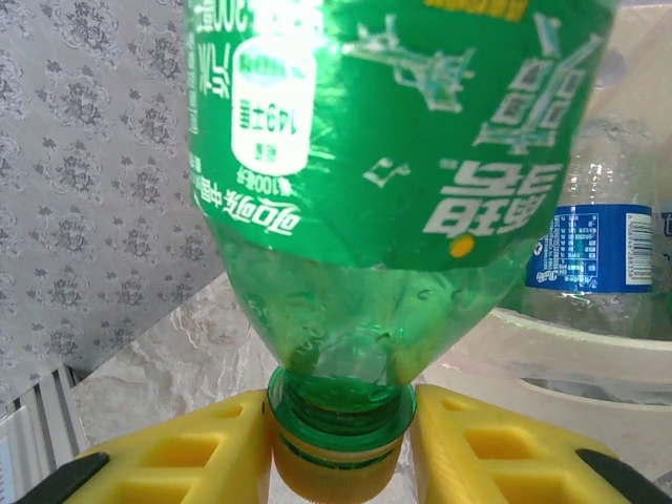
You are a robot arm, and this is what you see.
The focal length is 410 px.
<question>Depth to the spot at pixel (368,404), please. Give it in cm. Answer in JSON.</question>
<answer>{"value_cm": 7.9}</answer>
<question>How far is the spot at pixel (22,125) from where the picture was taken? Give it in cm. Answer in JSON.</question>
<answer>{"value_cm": 45.9}</answer>
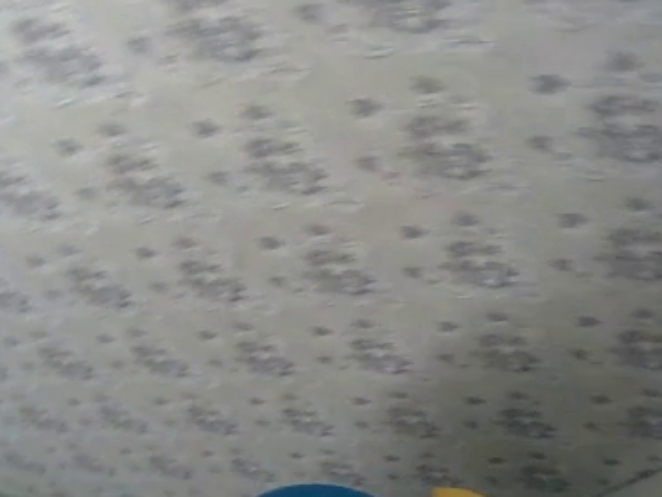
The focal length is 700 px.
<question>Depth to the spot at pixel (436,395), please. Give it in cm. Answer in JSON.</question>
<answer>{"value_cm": 51.8}</answer>
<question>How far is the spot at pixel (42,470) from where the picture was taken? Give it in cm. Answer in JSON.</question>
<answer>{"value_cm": 73.2}</answer>
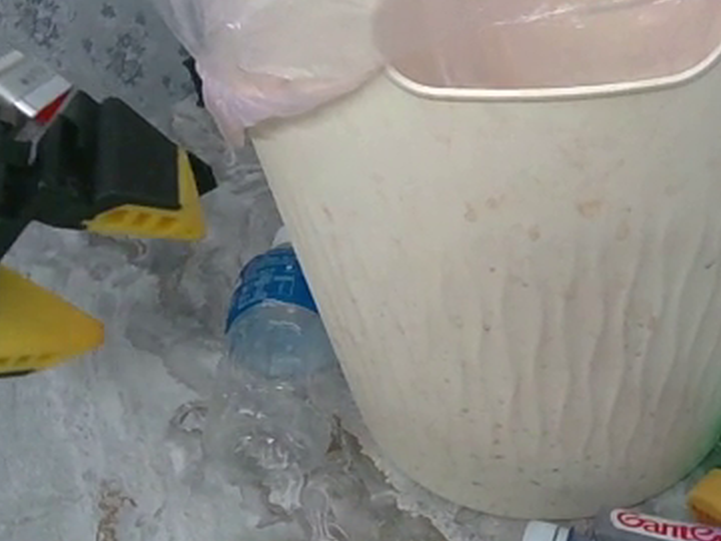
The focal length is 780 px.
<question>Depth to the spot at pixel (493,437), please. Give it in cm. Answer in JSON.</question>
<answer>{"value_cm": 32.4}</answer>
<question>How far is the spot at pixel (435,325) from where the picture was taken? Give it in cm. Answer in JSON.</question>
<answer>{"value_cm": 28.3}</answer>
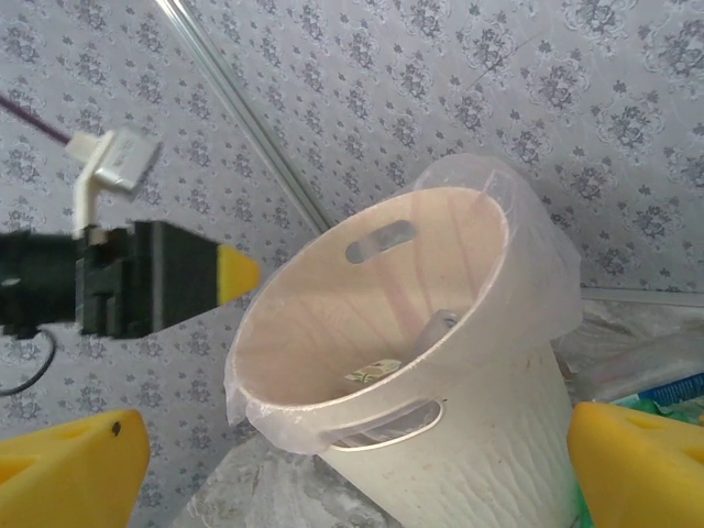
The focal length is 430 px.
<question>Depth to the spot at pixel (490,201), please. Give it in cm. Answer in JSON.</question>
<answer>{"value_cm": 34.6}</answer>
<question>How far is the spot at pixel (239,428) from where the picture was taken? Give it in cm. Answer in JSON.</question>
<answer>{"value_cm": 83.7}</answer>
